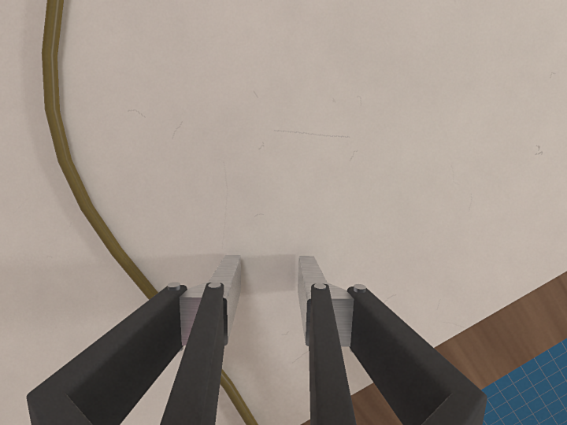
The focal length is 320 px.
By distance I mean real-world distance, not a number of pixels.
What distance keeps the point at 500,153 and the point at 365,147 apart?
6.8cm

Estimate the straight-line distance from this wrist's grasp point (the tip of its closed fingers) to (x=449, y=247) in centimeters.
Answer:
9.5

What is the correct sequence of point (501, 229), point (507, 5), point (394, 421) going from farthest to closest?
point (394, 421) > point (501, 229) > point (507, 5)

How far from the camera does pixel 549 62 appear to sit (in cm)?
15.0

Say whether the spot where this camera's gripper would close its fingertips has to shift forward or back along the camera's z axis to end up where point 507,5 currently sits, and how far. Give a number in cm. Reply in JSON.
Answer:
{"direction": "back", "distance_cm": 1.8}

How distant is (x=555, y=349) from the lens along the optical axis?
0.944m

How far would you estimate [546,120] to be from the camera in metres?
0.155

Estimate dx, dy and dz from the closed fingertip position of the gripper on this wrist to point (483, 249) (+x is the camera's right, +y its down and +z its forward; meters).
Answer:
(0.112, -0.012, 0.006)

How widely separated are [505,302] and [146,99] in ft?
0.700

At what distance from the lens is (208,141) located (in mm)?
151

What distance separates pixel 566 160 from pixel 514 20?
0.073 metres

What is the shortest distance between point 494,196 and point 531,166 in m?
0.023

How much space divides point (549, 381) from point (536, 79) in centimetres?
121.2

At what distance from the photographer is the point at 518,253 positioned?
16.9 cm

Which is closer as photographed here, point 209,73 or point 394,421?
point 209,73

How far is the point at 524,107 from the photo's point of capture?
0.153m

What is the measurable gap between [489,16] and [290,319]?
175mm

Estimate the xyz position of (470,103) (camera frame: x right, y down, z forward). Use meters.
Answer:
(0.089, -0.052, 0.152)

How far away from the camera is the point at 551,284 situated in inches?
6.95

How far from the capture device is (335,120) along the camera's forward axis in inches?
5.96

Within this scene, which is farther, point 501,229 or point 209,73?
point 501,229

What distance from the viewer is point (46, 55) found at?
0.136 meters

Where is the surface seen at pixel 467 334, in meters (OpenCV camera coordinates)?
(0.105, 0.069, 0.181)

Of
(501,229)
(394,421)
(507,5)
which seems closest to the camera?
(507,5)

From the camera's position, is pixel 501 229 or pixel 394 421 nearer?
pixel 501 229

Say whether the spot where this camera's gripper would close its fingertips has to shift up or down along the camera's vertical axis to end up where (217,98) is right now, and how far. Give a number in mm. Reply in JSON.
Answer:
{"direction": "up", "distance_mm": 84}

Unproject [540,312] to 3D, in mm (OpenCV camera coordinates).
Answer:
(145, 56, 180)
